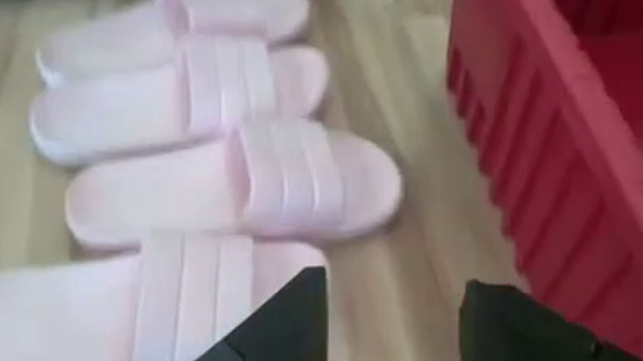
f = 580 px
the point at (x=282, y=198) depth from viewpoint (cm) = 41
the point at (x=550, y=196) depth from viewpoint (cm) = 36
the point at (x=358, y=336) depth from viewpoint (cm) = 41
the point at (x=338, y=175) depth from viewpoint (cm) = 43
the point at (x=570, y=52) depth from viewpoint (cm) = 29
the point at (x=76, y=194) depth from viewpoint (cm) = 44
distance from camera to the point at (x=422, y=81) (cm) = 56
